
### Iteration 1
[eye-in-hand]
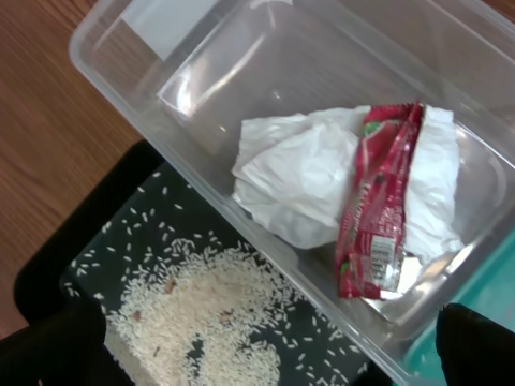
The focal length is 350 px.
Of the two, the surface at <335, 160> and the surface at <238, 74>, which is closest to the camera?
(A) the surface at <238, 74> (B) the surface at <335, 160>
(B) the surface at <335, 160>

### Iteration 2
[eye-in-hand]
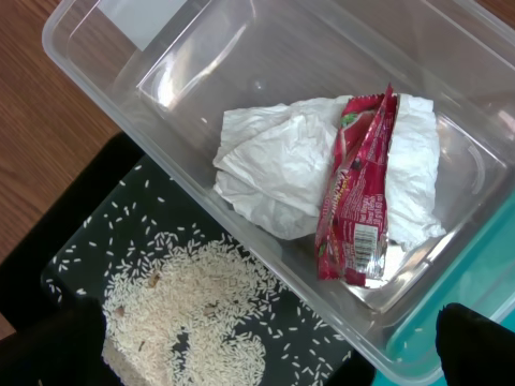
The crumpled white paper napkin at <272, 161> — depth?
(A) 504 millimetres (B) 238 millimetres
(B) 238 millimetres
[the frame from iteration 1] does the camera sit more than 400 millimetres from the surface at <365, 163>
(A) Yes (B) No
(B) No
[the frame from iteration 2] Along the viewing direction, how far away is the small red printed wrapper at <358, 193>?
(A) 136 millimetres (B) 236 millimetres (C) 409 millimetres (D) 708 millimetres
(B) 236 millimetres
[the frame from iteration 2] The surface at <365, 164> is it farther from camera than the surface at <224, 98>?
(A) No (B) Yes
(A) No
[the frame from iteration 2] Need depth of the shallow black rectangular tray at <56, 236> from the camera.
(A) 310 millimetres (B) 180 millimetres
(A) 310 millimetres
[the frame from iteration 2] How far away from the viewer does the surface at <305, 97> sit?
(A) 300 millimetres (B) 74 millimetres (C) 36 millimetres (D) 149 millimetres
(A) 300 millimetres
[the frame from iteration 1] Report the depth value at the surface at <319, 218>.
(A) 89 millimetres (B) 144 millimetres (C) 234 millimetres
(C) 234 millimetres
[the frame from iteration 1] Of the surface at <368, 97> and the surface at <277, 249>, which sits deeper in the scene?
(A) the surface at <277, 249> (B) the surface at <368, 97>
(B) the surface at <368, 97>
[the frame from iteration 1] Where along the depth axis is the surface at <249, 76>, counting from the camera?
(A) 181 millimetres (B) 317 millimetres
(B) 317 millimetres
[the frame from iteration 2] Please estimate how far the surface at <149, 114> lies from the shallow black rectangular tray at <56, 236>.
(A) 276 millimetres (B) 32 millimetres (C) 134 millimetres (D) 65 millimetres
(C) 134 millimetres
